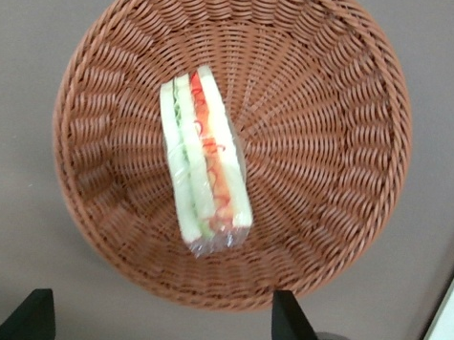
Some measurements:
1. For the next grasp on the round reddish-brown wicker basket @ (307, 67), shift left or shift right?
My answer: right.
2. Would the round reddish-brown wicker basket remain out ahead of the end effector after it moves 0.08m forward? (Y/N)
Y
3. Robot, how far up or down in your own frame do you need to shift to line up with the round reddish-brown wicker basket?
Estimate: 0.12m up.
